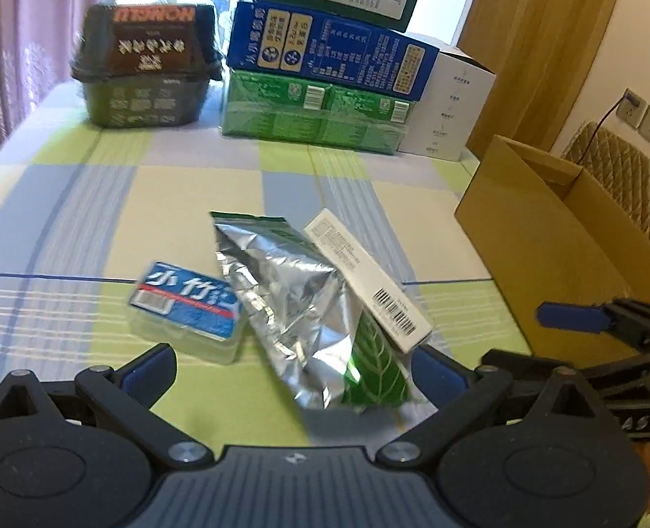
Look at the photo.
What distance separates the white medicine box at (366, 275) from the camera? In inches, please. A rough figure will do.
10 inches.
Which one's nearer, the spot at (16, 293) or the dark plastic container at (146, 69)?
The spot at (16, 293).
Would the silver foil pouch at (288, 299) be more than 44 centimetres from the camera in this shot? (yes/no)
No.
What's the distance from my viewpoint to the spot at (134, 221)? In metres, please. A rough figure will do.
0.31 metres.
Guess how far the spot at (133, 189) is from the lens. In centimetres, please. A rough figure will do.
34 centimetres.
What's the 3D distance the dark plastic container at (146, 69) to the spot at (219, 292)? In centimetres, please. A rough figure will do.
31 centimetres.
